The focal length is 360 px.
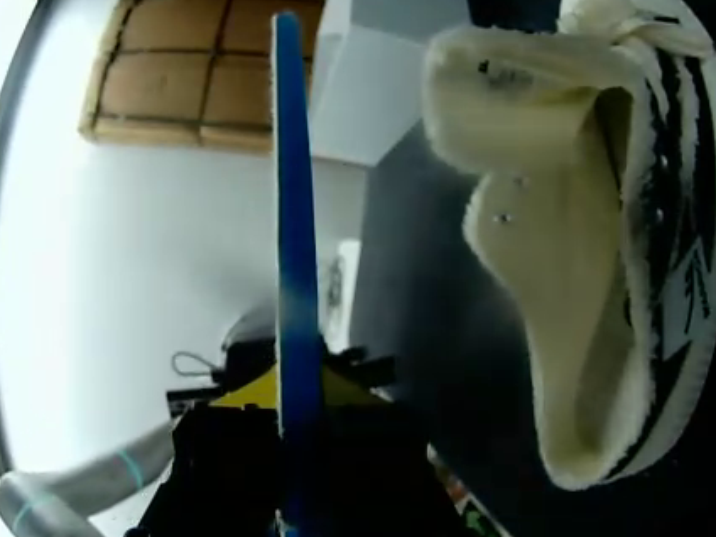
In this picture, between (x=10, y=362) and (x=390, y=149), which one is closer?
(x=390, y=149)

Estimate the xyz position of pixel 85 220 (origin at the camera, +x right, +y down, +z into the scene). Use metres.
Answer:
(-1.218, -0.201, 1.263)

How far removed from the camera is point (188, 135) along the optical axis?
1.259 meters

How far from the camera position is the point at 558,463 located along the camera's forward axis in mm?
131

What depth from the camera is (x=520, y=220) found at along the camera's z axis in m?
0.140

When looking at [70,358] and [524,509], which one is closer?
[524,509]

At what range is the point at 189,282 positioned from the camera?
1.395 meters

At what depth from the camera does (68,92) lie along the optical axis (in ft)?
3.881

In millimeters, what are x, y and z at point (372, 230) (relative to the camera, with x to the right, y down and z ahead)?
(26, -69, 651)

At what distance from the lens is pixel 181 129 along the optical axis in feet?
4.065

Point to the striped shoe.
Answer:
[590, 216]

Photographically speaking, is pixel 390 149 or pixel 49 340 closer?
pixel 390 149

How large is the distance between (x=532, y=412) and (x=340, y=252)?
4.184ft

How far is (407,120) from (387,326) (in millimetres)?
296

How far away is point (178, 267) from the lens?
4.528ft

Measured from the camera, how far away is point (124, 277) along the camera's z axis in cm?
132.3

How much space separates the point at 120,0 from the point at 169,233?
1256mm

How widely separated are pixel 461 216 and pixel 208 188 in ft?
4.273
